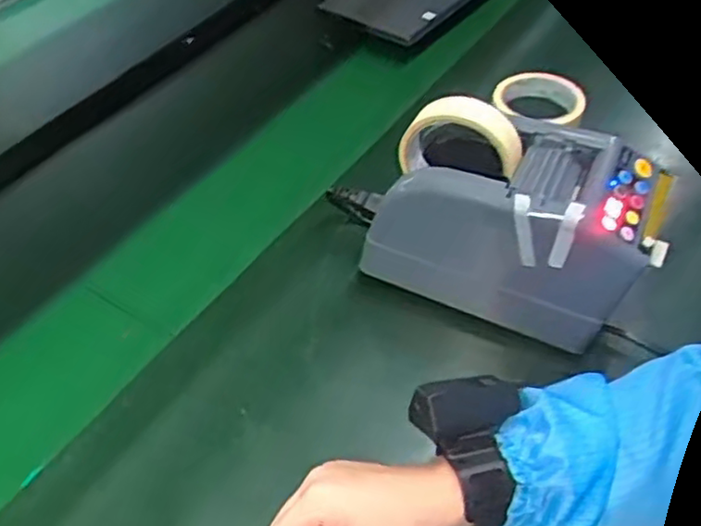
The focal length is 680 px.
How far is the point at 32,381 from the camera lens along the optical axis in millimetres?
563

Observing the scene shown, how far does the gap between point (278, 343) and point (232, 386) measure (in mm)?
54

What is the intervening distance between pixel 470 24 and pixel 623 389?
1.967 feet

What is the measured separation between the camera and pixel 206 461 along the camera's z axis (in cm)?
50.6

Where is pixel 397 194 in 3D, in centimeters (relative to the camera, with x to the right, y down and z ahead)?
(3.7, -5.3, 52.4)

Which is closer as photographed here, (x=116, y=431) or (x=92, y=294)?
(x=116, y=431)

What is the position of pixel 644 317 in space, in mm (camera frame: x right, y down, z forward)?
(263, 49, 606)

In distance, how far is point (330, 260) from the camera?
0.618 meters

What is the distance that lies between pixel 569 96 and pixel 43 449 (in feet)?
2.126

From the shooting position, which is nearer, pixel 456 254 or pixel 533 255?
pixel 533 255

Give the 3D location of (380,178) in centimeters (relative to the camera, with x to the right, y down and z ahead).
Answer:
(3.2, -9.3, 74.0)

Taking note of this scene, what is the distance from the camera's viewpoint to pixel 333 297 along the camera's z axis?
1.937 feet

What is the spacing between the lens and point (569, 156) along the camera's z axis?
51.8 centimetres

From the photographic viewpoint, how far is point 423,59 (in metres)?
0.828

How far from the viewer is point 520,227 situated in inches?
18.34

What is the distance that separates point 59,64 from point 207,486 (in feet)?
2.799

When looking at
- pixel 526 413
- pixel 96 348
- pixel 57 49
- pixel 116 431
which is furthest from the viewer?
pixel 57 49

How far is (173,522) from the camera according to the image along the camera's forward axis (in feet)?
1.569

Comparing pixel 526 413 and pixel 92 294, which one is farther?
pixel 92 294

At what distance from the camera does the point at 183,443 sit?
511 mm

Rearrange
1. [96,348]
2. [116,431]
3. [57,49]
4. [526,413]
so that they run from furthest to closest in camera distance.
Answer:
1. [57,49]
2. [96,348]
3. [116,431]
4. [526,413]

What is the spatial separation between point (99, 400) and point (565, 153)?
0.433 m

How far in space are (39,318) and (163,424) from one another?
15.2 centimetres
